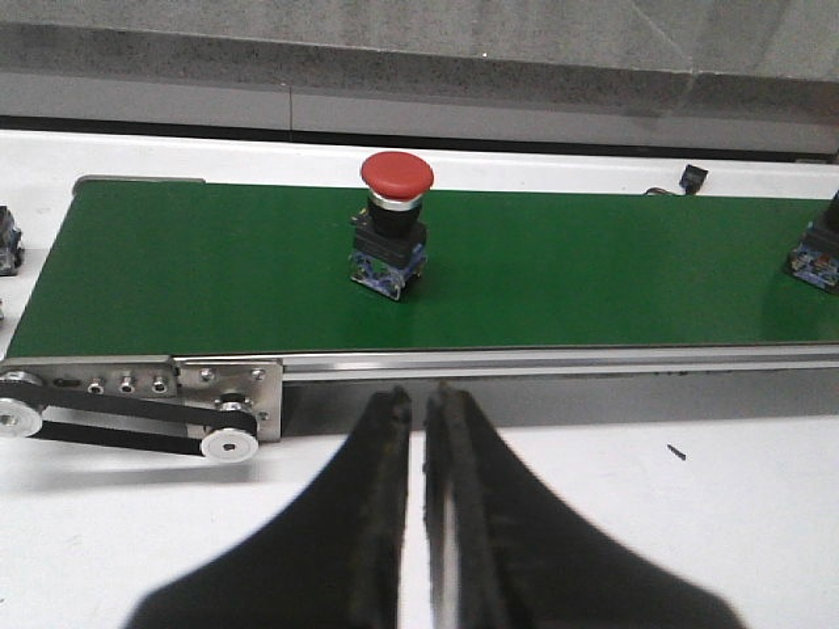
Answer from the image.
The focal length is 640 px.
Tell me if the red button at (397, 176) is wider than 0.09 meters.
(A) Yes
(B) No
(B)
